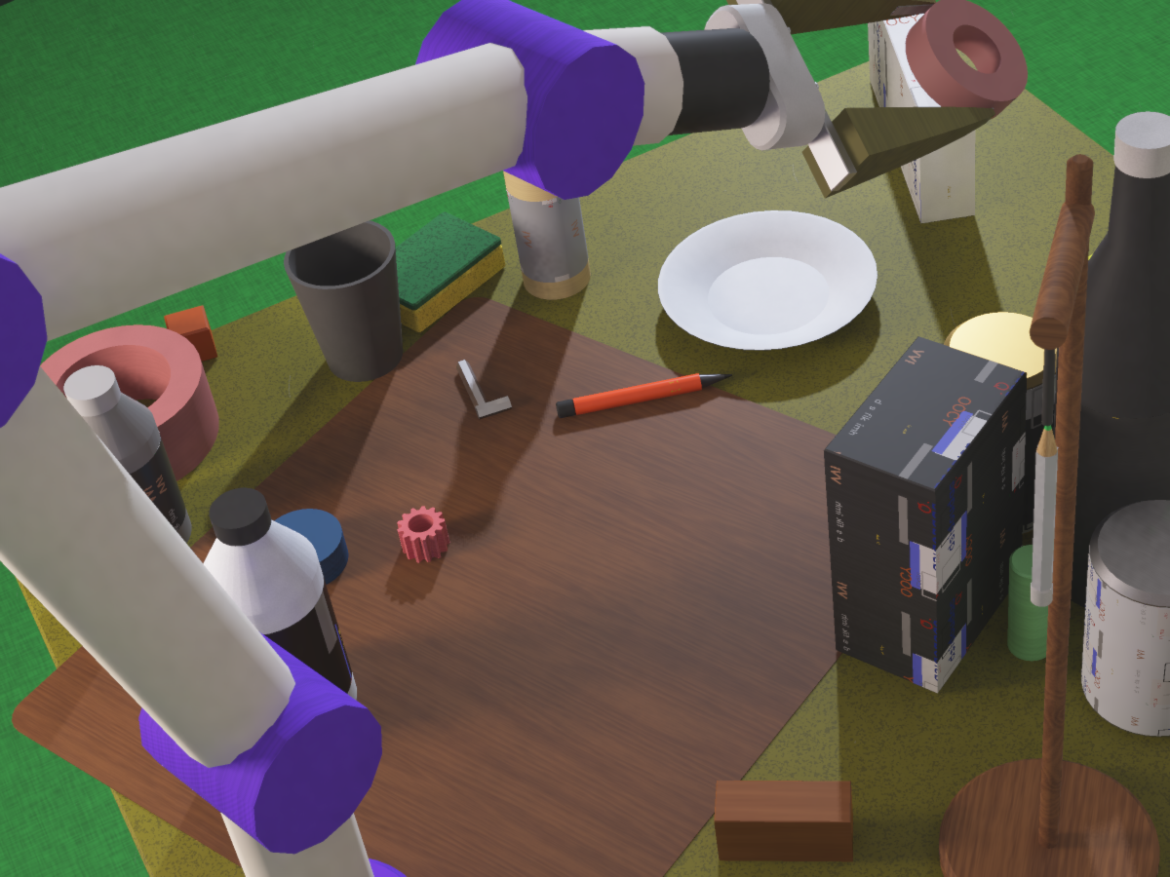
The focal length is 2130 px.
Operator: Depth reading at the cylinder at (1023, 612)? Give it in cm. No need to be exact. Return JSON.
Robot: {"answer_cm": 114}
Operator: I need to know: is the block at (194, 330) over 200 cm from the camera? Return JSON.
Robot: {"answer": false}
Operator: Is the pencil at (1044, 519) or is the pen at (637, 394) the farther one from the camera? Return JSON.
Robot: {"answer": "pen"}
